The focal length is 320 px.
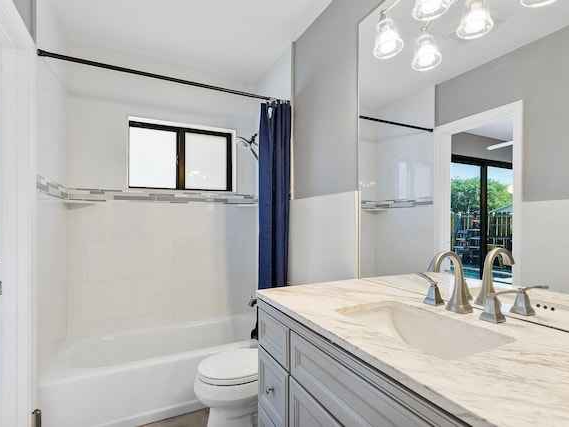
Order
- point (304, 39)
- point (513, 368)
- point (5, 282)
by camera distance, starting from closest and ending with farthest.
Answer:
1. point (513, 368)
2. point (5, 282)
3. point (304, 39)

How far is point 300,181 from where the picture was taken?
225cm

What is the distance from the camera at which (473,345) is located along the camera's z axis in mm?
903

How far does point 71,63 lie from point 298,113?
169 centimetres

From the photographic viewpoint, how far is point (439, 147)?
49.6 inches

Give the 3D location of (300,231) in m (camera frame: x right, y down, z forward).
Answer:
(0.11, 0.13, 2.22)

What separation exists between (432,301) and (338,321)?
1.29 feet

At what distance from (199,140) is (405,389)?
2.70 meters

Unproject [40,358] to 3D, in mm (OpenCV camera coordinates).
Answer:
(-1297, 771, 1713)

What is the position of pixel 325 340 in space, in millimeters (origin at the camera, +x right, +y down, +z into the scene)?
(119, 365, 912)

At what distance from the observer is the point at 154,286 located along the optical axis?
2611 mm

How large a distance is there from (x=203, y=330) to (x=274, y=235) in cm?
109

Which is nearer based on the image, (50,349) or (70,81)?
(50,349)

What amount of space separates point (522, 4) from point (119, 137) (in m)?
2.55

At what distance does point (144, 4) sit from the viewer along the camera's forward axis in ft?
6.30

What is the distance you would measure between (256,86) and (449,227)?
234 cm

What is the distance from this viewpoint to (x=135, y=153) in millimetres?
2724

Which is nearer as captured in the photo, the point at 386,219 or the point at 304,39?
the point at 386,219

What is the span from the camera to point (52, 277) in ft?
6.39

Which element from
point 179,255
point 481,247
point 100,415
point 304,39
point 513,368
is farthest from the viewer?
point 179,255

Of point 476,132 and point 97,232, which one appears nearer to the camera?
point 476,132

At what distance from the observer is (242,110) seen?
2.93m

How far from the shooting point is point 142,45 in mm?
2381
